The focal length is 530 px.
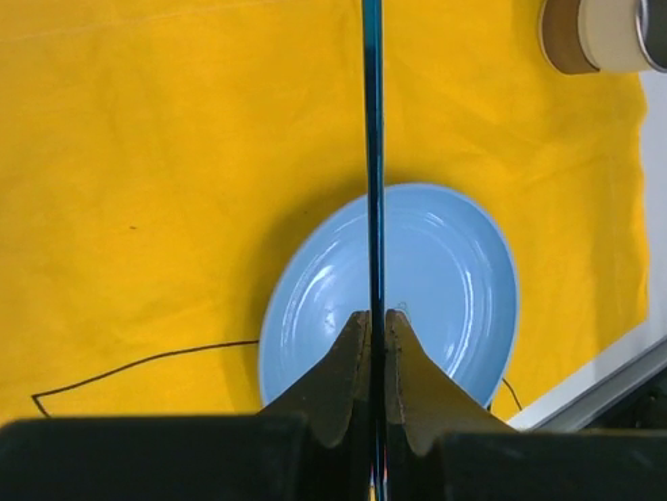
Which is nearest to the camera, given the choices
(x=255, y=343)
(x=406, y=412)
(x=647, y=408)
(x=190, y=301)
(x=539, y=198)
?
(x=406, y=412)

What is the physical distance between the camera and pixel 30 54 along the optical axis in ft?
0.79

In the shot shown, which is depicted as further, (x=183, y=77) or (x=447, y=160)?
(x=447, y=160)

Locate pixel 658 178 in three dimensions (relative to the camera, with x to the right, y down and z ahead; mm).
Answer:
(309, -69, 478)

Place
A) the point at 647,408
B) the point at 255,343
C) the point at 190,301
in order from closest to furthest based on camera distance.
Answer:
the point at 190,301 < the point at 255,343 < the point at 647,408

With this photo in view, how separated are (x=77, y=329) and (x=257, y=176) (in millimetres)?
120

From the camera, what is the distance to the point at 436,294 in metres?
0.37

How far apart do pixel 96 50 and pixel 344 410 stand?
23.6 centimetres

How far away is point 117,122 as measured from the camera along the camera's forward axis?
0.26m

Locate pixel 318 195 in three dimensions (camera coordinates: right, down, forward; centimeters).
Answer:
(-0.8, -3.3, 31.7)

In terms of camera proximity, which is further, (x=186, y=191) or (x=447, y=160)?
(x=447, y=160)

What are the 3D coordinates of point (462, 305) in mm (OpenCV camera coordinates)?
(95, 40, 383)

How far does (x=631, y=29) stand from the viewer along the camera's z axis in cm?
31.2

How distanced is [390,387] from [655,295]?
0.53 metres

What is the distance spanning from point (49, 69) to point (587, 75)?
370mm

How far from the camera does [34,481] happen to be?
0.03 meters

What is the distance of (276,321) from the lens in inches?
11.85

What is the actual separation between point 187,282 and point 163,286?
13 millimetres

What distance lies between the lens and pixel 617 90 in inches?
16.72

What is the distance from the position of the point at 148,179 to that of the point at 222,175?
1.48 inches

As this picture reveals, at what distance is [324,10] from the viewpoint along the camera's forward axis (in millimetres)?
298

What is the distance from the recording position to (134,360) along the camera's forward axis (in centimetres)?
28.5

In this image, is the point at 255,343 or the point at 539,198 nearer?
the point at 255,343
